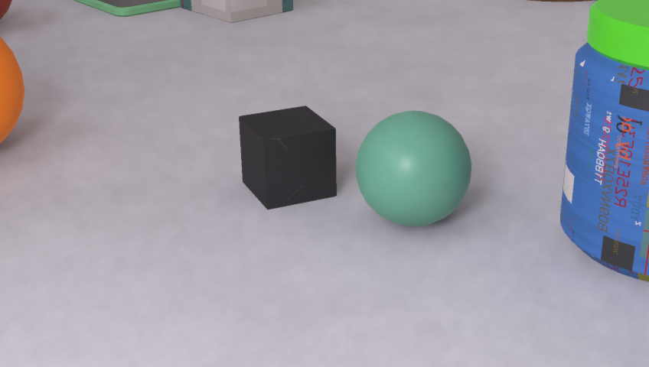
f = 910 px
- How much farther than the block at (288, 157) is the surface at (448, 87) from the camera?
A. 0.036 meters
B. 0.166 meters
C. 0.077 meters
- B
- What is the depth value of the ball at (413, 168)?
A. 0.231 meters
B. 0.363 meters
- B
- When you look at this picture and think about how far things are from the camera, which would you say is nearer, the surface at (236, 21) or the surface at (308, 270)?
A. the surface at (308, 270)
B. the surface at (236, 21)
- A
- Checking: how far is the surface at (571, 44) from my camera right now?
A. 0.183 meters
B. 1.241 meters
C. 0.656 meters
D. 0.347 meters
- C
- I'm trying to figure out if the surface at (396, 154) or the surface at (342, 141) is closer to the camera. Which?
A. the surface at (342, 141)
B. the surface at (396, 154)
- B
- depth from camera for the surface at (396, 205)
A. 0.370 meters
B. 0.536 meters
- A
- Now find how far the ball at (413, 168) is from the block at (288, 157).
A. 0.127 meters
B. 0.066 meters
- B
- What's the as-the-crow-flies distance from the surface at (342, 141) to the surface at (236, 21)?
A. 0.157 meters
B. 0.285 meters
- B
